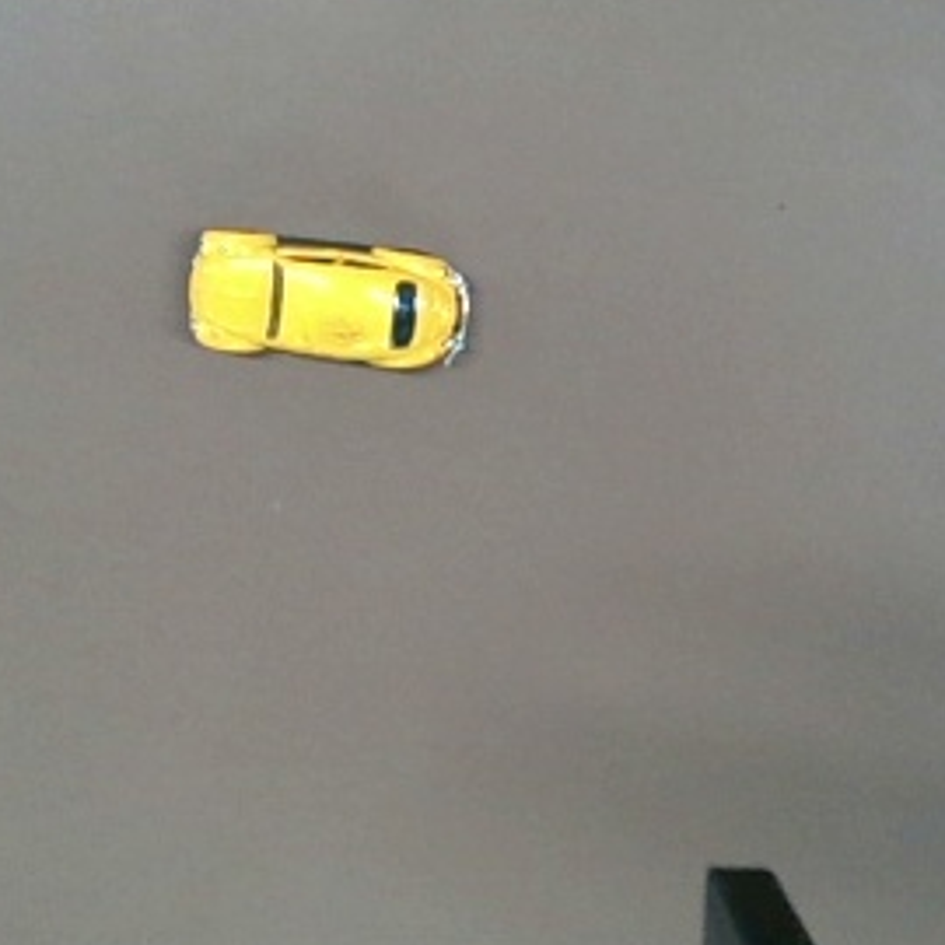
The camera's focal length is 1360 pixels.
camera depth of the car (inches):
20.3
the car measured width (inches):
1.8
